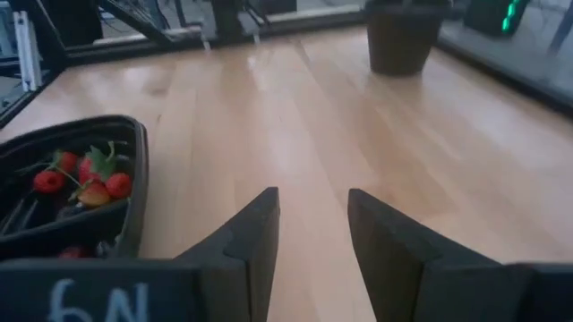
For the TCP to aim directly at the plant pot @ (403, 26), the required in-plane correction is 147 millimetres right and 89 millimetres up.
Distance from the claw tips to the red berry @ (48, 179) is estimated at 305 millimetres.
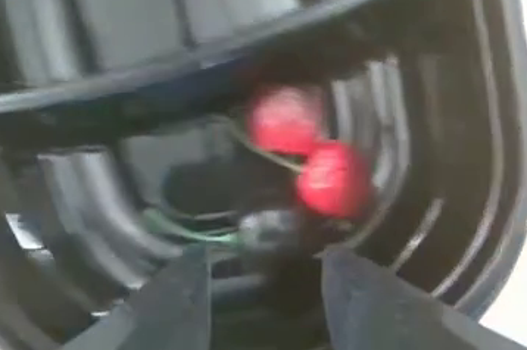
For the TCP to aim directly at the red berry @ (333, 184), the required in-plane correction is 18 millimetres right and 12 millimetres up.
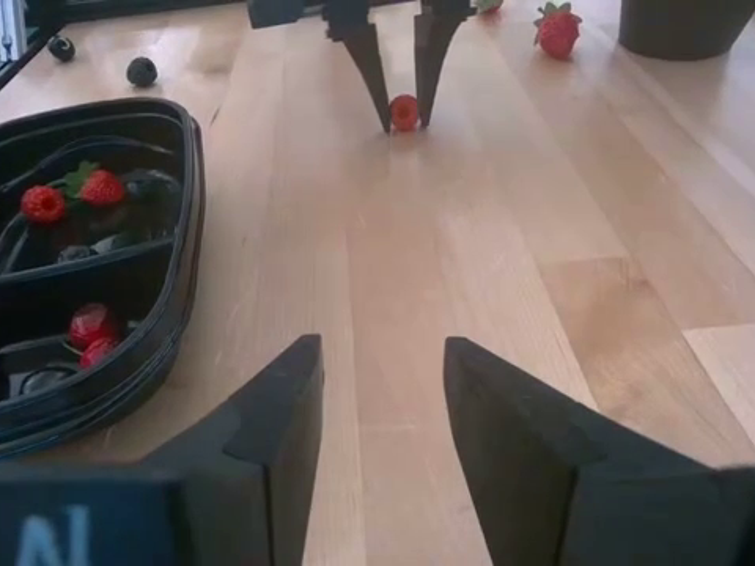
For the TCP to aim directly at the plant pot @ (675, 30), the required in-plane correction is 235 millimetres right and 99 millimetres up.
